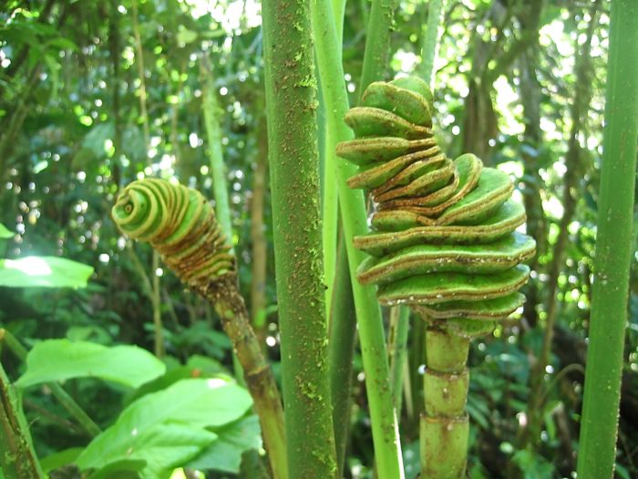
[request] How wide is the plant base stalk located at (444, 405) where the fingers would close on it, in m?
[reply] 0.02 meters
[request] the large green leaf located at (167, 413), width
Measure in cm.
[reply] 6 centimeters
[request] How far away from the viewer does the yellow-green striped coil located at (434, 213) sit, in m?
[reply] 0.56 meters
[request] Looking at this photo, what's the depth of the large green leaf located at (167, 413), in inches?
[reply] 30 inches
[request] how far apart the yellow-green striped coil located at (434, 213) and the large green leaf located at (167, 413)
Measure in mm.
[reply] 323 millimeters
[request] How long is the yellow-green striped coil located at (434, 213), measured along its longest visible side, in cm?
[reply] 15 centimeters
